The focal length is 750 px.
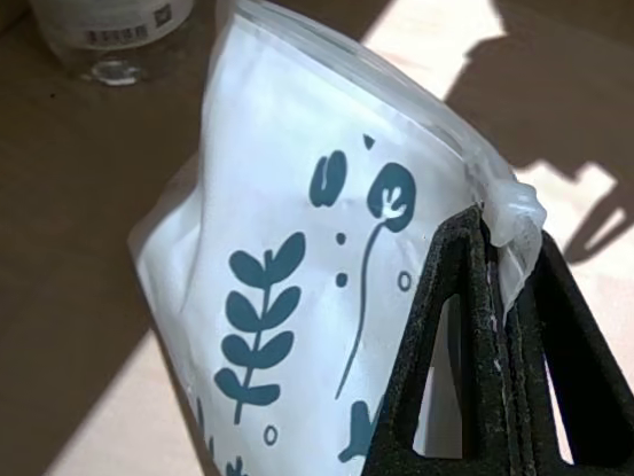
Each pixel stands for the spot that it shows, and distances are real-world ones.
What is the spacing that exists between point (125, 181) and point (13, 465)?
12.1cm

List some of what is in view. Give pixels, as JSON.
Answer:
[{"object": "bag", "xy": [288, 215]}]

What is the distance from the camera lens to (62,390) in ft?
0.899

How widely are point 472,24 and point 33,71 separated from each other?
212 millimetres

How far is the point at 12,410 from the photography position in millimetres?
271

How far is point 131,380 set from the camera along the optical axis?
0.276 meters

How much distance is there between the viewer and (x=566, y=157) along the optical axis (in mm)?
332

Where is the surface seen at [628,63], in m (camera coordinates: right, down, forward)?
(0.161, -0.090, 0.366)

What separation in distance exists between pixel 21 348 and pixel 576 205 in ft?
0.747

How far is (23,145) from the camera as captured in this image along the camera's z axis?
1.109ft

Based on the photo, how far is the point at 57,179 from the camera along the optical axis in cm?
32.8

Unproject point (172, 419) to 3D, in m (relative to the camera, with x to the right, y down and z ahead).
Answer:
(-0.049, 0.063, 0.267)

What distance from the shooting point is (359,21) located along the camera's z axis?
38.2 cm

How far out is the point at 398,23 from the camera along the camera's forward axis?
38.1cm

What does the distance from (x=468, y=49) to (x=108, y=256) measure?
198 millimetres
